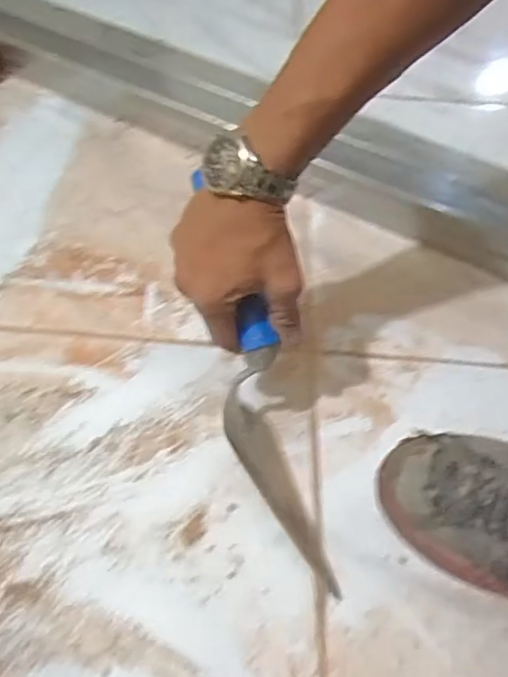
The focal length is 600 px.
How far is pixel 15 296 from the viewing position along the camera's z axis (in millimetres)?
564

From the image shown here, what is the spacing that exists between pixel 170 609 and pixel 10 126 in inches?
21.94

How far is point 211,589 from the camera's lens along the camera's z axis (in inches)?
17.60

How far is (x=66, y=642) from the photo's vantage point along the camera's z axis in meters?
0.418

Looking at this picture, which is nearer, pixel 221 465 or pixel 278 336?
pixel 278 336

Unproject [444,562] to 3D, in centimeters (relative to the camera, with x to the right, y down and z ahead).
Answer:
(13.9, 16.3, 46.1)

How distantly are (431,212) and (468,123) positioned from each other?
223 millimetres

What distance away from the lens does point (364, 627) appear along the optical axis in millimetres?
443

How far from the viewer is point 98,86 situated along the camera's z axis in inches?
27.29

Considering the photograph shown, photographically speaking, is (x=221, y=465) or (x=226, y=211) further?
(x=221, y=465)

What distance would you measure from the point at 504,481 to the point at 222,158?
0.310 m

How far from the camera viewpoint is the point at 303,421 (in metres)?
0.526

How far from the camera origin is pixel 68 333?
54.9 centimetres

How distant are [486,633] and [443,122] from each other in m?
0.591

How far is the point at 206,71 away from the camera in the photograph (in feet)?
2.318

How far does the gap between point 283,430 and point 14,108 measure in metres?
0.510

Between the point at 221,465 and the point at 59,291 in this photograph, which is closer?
the point at 221,465

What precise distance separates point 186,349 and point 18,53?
18.11 inches

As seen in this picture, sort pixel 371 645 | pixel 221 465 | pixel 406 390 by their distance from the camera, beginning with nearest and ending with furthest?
pixel 371 645, pixel 221 465, pixel 406 390

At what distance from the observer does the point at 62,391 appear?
51.6cm

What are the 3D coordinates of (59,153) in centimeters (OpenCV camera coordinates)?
(-23.0, -21.9, 68.3)

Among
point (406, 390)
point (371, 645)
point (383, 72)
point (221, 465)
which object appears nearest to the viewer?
point (383, 72)

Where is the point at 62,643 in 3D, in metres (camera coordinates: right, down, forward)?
(-0.132, 0.209, 0.417)
